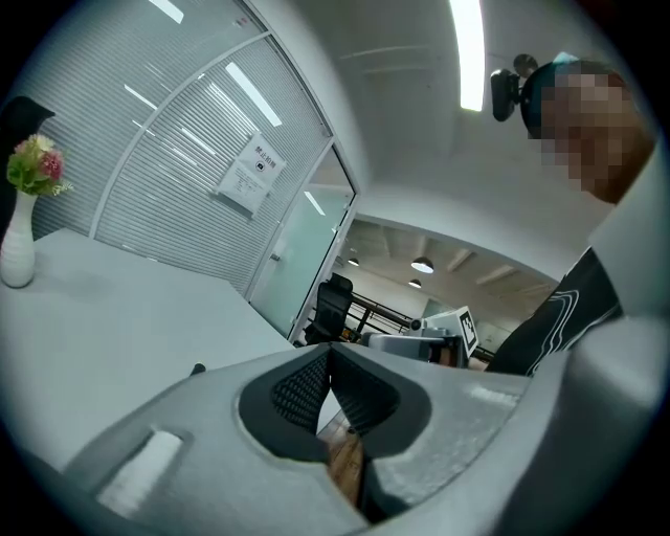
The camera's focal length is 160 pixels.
Give me the direct distance from point <385, 173> to point <260, 263>. Measure in cm.
Answer: 251
point <472, 281> vs point <260, 263>, which is further away
Answer: point <472, 281>
What distance is point <231, 149> from the camera at? Measure in cm.
Answer: 76
Work out how far point <385, 173> is from the camera's viewpoint. Measure in cm.
Answer: 246
